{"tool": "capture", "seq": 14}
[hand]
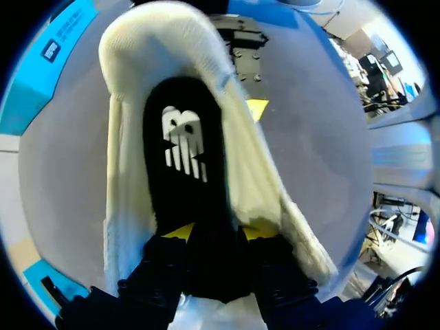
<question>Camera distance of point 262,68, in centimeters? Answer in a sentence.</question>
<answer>From the viewpoint of this photo, point 262,68 is 14.8 centimeters away.</answer>
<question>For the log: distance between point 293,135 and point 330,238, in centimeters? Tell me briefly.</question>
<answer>From point 293,135 to point 330,238 it is 17.4 centimeters.</answer>
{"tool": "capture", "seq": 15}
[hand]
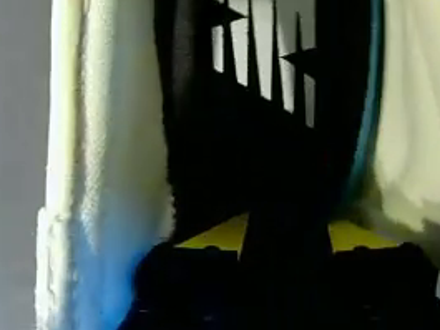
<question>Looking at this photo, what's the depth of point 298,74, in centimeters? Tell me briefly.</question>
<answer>The distance from the camera to point 298,74 is 9.2 centimeters.</answer>
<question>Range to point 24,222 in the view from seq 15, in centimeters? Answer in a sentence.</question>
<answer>Point 24,222 in the view from seq 15 has a depth from the camera of 18.8 centimeters.</answer>
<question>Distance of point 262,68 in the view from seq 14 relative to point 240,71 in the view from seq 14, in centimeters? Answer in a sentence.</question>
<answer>Between point 240,71 in the view from seq 14 and point 262,68 in the view from seq 14, the distance is 9.3 centimeters.</answer>
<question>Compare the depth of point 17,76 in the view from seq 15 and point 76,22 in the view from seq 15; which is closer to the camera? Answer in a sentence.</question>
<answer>Of point 17,76 in the view from seq 15 and point 76,22 in the view from seq 15, nearest the camera position is point 76,22 in the view from seq 15.</answer>
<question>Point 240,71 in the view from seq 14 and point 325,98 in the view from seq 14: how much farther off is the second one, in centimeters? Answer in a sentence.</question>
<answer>The depth of point 325,98 in the view from seq 14 exceeds that of point 240,71 in the view from seq 14 by 7.1 centimeters.</answer>
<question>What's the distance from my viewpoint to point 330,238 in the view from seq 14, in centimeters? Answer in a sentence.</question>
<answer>Relative to the camera, point 330,238 in the view from seq 14 sits at a depth of 16.1 centimeters.</answer>
